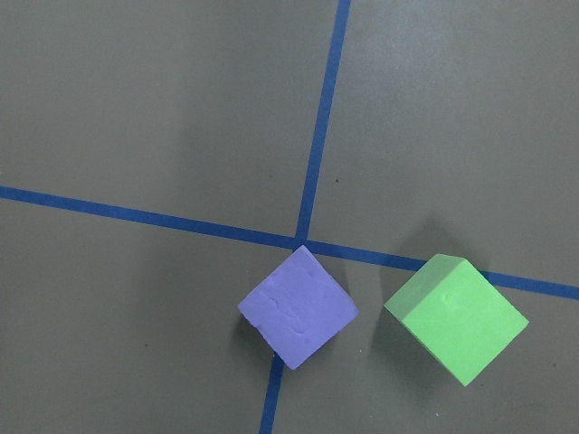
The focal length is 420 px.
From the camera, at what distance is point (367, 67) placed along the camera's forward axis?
1.129ft

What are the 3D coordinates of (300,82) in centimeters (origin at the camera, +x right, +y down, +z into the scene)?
(0.9, -11.0, 34.6)

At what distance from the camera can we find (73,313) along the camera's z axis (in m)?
0.346

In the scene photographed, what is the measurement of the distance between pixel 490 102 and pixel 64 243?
0.370m

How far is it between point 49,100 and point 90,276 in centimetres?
15.3

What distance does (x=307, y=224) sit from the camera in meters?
0.343

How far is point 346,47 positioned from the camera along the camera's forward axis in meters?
0.345

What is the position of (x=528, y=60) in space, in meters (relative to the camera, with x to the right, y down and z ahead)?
(0.195, -0.127, 0.339)

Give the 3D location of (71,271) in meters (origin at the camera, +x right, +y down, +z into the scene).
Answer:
(-0.181, 0.047, 0.347)

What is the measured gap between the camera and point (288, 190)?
344mm

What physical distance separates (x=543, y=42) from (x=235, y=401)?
386mm

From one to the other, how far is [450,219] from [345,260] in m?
0.091

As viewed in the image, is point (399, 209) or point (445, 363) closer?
point (445, 363)

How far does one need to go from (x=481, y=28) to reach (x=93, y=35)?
324 mm

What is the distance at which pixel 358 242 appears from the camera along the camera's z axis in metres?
0.340

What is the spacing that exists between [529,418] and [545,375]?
0.036 m

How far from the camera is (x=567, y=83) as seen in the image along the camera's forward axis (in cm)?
33.7

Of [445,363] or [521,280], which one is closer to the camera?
[445,363]

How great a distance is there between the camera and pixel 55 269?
1.142ft

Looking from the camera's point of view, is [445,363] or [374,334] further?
[374,334]

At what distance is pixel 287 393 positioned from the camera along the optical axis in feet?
1.109
